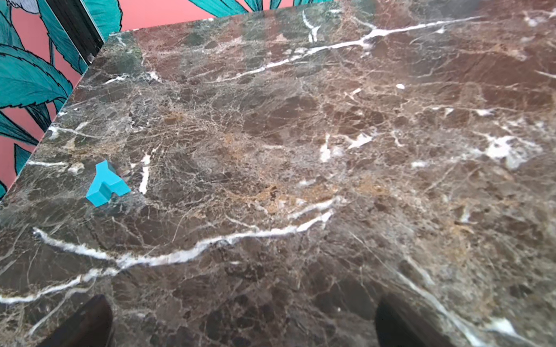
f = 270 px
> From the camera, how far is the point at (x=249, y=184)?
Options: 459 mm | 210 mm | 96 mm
210 mm
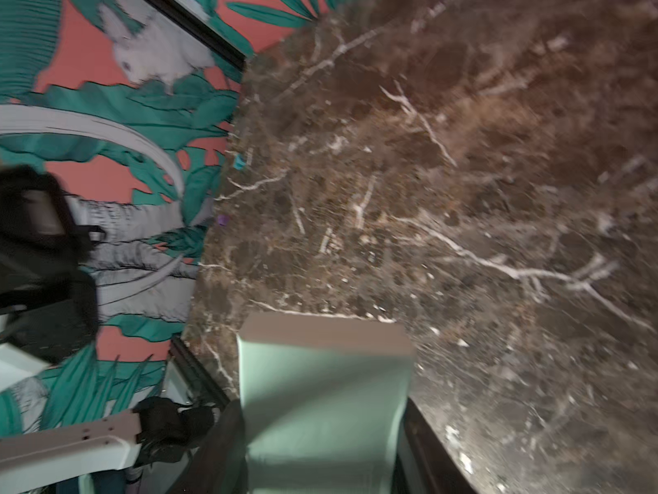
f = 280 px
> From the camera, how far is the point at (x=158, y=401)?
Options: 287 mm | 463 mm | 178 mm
463 mm
